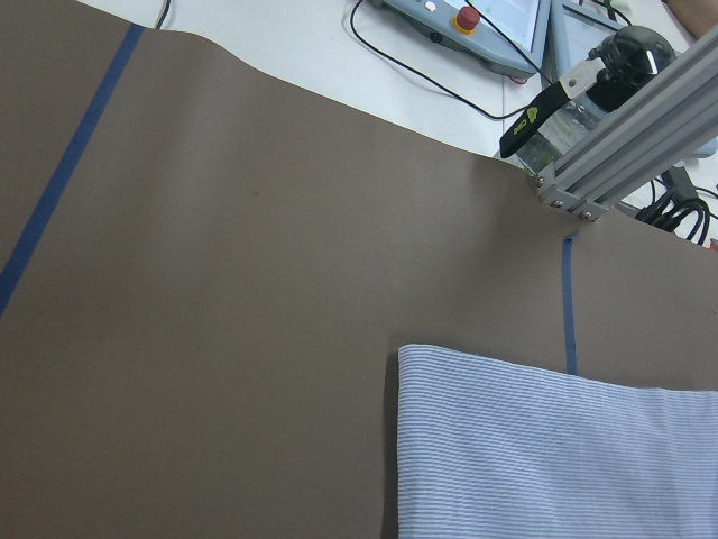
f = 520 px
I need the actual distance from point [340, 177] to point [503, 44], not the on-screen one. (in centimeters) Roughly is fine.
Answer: 42 cm
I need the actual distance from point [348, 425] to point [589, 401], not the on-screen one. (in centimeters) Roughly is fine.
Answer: 20 cm
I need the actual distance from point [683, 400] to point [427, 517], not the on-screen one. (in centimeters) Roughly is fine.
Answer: 26 cm
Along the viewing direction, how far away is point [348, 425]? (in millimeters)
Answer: 333 mm
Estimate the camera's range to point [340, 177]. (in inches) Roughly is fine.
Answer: 16 in
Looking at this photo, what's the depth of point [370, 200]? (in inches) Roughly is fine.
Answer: 16 in
